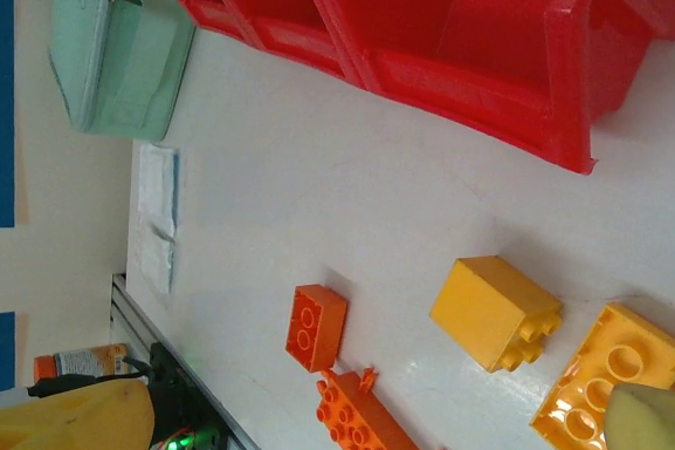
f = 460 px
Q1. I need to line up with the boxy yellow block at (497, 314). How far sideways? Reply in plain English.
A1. To line the gripper up with the boxy yellow block at (497, 314), it needs to move 0.048m right.

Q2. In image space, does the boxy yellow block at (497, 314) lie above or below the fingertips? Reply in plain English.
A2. In the photo, the boxy yellow block at (497, 314) is above the fingertips.

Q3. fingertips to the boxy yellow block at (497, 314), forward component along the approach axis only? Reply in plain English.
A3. The remaining forward travel before the fingers are even with the boxy yellow block at (497, 314) is 0.082m.

